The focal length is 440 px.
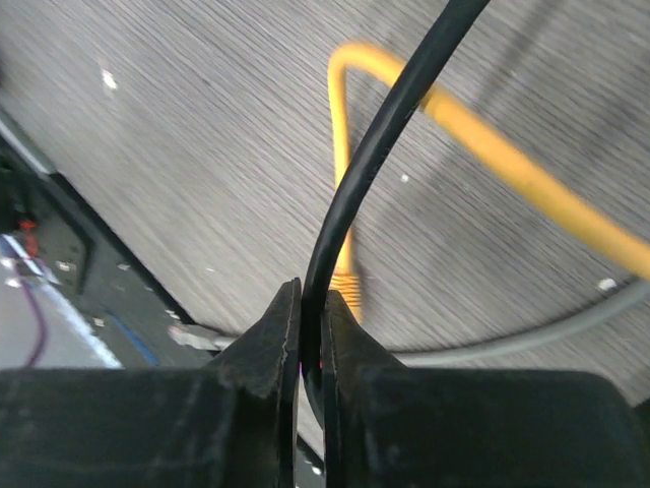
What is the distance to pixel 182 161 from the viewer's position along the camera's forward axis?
24.9 cm

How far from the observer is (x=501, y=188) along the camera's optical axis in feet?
0.521

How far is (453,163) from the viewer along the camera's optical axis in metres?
0.165

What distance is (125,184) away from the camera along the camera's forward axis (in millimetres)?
288

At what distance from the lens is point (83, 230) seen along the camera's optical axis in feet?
1.081

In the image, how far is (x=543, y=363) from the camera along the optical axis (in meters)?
0.170

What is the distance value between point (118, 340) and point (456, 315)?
286mm

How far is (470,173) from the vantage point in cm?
16.3

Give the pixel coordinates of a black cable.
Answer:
[377, 142]

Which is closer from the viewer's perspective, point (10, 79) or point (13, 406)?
point (13, 406)

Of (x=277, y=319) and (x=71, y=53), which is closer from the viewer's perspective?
(x=277, y=319)

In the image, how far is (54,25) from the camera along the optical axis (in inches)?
10.87

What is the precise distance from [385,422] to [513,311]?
0.156m

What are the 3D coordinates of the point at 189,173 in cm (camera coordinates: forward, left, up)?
(24.9, 7.7, 4.0)

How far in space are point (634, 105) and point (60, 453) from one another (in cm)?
15.9

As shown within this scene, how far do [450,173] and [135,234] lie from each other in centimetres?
22.2

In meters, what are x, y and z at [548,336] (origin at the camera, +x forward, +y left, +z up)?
(0.164, -0.084, -0.035)

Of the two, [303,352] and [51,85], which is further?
[51,85]
